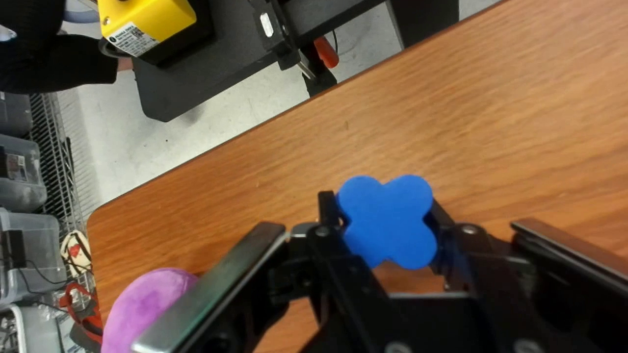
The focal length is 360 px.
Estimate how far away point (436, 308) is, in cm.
9.2
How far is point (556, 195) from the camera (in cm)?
18.0
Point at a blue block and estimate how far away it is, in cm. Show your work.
Pixel: (388, 220)
Edge pixels: (346, 225), (423, 220)
Apparent size = sqrt((423 - 346)^2 + (225 - 220)^2) = 77 px
Real size ≈ 3.0 cm
Distance from the camera = focal length * real size / apparent size = 360 * 3.0 / 77 = 14.0 cm
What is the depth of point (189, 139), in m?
1.262
